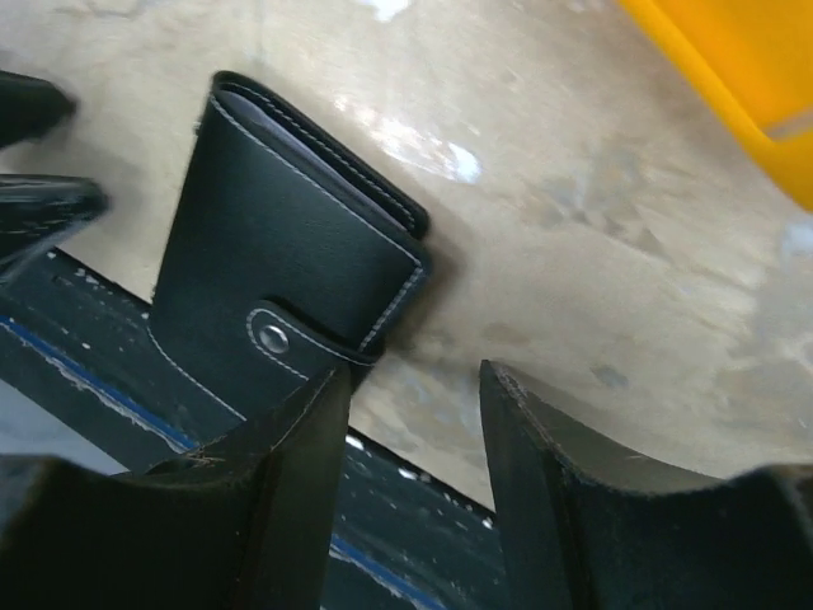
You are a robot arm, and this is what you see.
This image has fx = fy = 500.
If a person carried the yellow bin seen at column 743, row 51 to the card holder seen at column 297, row 259, would they be moving it farther from the camera or closer to the camera?
Farther.
Is the silver snap to be moved right or left in the image to line up with the gripper, which stays still?
Right.
In image coordinates, is the card holder seen at column 297, row 259 located right or left of the yellow bin seen at column 743, row 51?
Left.
Looking at the silver snap, would the yellow bin seen at column 743, row 51 have to come closer to the camera or go farther from it to end up there?
Farther.
The silver snap stays where it is. Does the yellow bin seen at column 743, row 51 need to move up or down in the image to get there?
Down.
